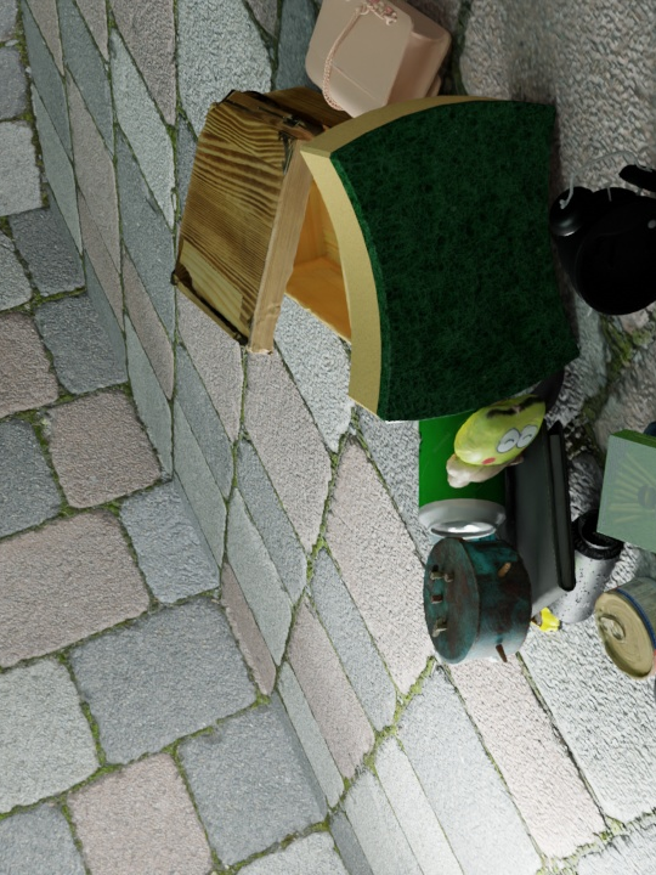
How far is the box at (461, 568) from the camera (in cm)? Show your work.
Edge pixels: (454, 496), (460, 661)
Real size ≈ 19.0 cm
Size in pixels = √((460 − 454)² + (661 − 496)²) = 165 px
Focal length ≈ 1110 px
Depth = focal length × real size / size in pixels = 1110 × 19.0 / 165 = 127.8 cm
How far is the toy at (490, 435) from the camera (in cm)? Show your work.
Edge pixels: (446, 472), (544, 402)
Real size ≈ 10.9 cm
Size in pixels = √((544 − 446)² + (472 − 402)²) = 120 px
Depth = focal length × real size / size in pixels = 1110 × 10.9 / 120 = 100.8 cm
